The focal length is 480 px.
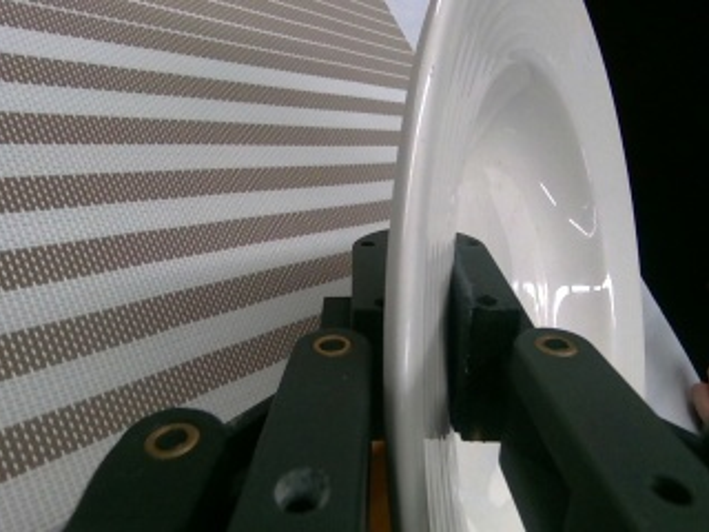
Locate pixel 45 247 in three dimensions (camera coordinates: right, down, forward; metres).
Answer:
(-0.088, -0.005, 0.138)

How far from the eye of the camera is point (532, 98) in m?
0.167

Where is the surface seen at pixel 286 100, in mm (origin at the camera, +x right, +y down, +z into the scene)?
(-34, -82, 241)

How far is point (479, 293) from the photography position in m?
0.082

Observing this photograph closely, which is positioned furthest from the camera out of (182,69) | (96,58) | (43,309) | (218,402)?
(182,69)

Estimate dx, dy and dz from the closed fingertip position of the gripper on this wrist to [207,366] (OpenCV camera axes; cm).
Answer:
(-5.9, 3.0, 4.3)

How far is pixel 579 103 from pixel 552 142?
1.9cm

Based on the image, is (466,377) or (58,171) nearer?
(466,377)

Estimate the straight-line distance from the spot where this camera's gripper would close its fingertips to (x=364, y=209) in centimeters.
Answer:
13.7

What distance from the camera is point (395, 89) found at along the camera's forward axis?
0.324 meters

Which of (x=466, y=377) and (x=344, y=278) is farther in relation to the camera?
(x=344, y=278)

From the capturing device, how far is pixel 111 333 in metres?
0.140

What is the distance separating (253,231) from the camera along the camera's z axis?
0.625ft

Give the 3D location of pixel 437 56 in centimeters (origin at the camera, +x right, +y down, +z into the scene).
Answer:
(1.4, -3.6, 8.2)

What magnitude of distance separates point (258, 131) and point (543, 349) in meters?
0.176

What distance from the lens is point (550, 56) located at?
0.543ft

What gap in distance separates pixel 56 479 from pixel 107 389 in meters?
0.024

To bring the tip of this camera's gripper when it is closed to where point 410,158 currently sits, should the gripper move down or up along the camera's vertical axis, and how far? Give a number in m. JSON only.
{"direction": "up", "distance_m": 0.019}

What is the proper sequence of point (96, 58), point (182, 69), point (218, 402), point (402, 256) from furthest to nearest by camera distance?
point (182, 69) > point (96, 58) > point (218, 402) > point (402, 256)

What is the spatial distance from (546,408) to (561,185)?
146 mm

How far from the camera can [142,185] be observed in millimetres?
167

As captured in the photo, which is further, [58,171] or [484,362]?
[58,171]

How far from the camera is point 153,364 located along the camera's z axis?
5.66 inches

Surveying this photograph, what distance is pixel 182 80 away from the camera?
0.200 meters

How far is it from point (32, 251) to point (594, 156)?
198 mm

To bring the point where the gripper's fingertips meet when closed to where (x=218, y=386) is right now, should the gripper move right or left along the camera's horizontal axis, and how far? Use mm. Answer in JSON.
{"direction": "left", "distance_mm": 56}
